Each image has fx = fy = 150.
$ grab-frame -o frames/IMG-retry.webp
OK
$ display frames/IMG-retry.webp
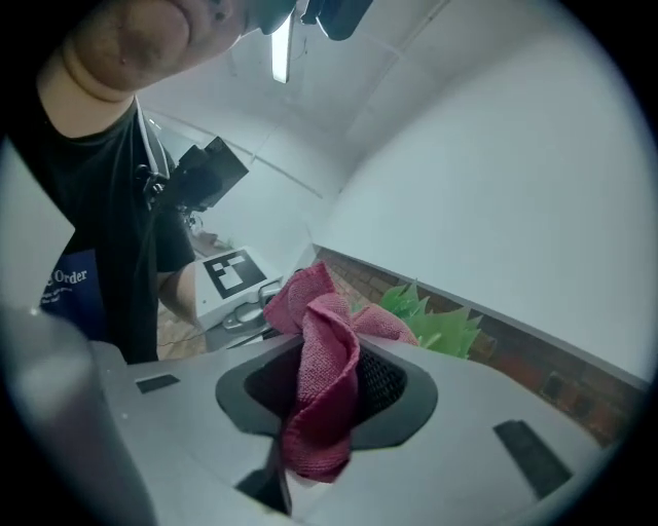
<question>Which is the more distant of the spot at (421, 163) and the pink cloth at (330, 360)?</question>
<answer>the spot at (421, 163)</answer>
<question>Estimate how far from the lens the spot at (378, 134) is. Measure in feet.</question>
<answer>around 6 feet</answer>
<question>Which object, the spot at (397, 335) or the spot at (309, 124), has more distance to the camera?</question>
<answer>the spot at (309, 124)</answer>
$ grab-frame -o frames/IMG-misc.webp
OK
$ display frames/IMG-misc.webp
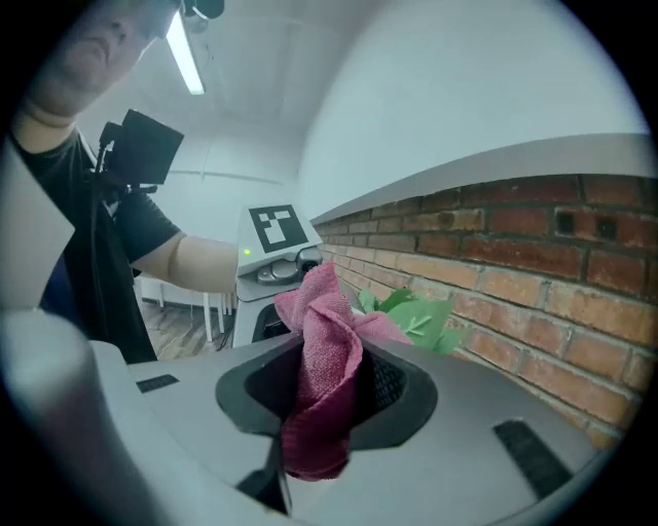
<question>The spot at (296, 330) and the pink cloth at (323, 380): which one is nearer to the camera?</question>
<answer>the pink cloth at (323, 380)</answer>
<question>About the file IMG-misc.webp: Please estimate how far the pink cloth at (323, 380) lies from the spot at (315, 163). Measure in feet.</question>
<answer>around 4 feet</answer>
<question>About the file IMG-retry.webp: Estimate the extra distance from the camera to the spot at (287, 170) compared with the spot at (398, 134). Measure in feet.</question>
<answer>around 3 feet</answer>
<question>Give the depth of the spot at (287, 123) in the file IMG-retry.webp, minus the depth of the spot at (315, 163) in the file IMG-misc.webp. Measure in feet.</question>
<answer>3 feet</answer>
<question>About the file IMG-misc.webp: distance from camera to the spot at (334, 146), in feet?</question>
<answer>around 2 feet</answer>
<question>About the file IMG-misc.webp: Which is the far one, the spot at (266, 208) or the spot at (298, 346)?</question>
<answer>the spot at (266, 208)</answer>
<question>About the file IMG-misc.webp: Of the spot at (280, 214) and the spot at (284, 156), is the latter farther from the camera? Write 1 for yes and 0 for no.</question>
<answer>1</answer>
